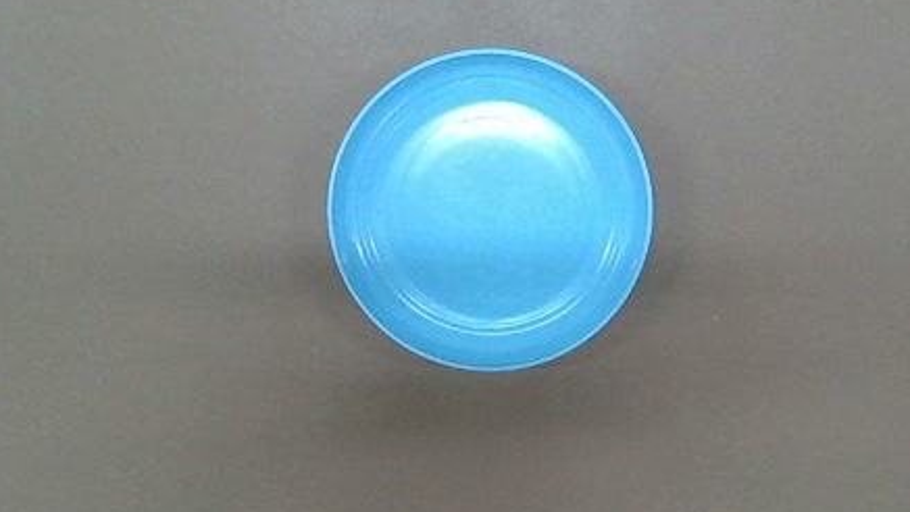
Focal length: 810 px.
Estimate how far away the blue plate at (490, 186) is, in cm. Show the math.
Physical span ≈ 19.6 cm
Edges: (330, 210), (652, 210)
Apparent span = 652 - 330 = 322 px
Depth = focal length × physical span / apparent span = 810 × 19.6 / 322 = 49.3 cm
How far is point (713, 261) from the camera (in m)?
0.522
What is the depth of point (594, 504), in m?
0.549
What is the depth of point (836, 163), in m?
0.513
